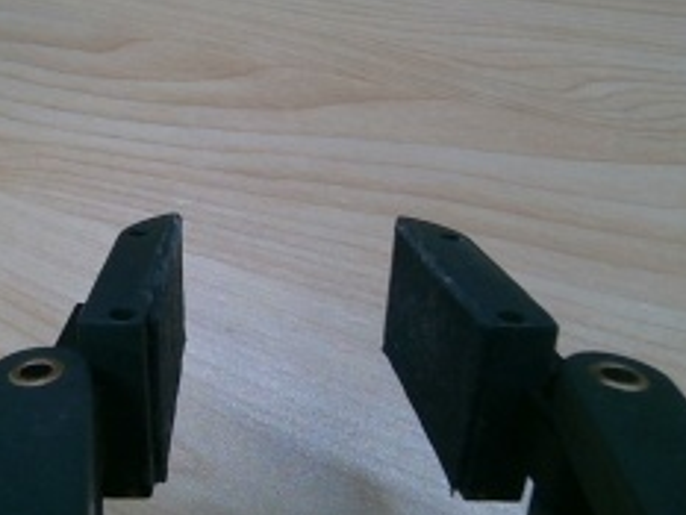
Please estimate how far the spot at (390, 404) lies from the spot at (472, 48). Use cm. 14.1
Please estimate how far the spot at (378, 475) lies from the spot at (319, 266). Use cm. 5.6
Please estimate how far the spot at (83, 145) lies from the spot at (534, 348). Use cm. 16.3
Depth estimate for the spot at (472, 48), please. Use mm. 233
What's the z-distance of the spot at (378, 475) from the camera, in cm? 13.5
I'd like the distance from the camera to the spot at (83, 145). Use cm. 19.4
